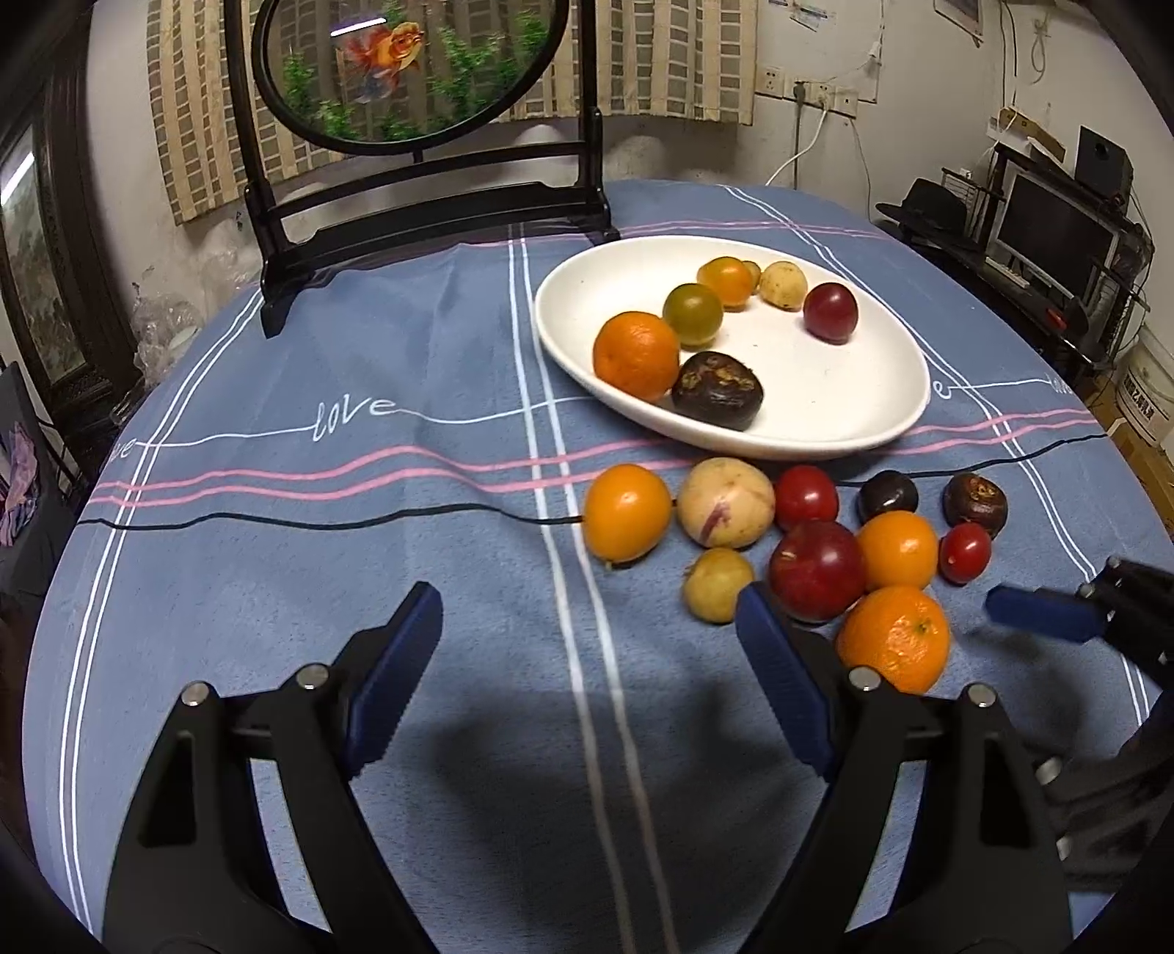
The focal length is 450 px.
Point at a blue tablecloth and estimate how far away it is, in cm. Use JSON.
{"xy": [330, 456], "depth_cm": 21.9}
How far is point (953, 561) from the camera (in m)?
0.152
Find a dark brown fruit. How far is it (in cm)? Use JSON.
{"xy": [717, 388], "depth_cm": 20.5}
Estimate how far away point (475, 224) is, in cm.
40.0
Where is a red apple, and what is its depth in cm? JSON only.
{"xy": [815, 571], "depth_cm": 14.1}
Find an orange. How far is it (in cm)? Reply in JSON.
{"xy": [634, 357], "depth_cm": 19.6}
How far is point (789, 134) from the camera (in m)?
0.858
